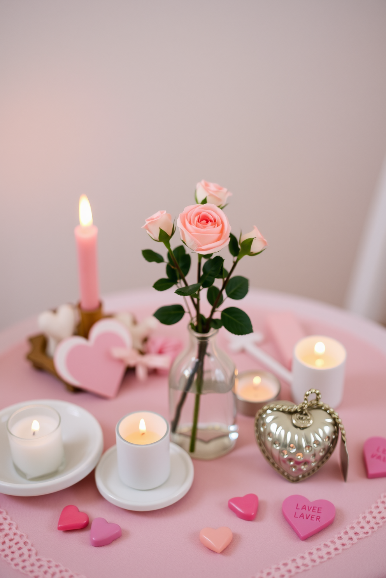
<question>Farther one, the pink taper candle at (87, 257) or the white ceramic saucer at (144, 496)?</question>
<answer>pink taper candle</answer>
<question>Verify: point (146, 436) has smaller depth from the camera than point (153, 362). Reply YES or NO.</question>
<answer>YES.</answer>
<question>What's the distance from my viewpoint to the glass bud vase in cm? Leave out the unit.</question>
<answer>85.6</answer>
